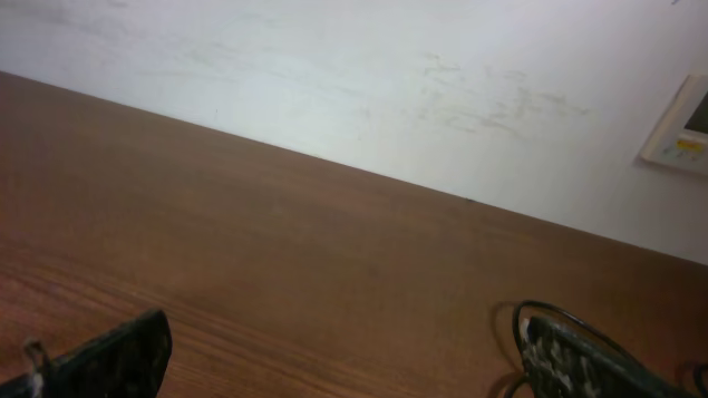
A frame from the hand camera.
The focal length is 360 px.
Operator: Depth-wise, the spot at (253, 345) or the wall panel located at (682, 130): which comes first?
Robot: the spot at (253, 345)
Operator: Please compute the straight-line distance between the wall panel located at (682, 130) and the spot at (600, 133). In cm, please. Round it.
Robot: 10 centimeters
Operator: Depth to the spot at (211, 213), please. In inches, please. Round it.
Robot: 17 inches
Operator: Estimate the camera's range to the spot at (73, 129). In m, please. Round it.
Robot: 0.54 meters
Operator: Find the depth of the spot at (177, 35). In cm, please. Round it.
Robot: 60 centimeters
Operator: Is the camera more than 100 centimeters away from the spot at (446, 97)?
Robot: nope
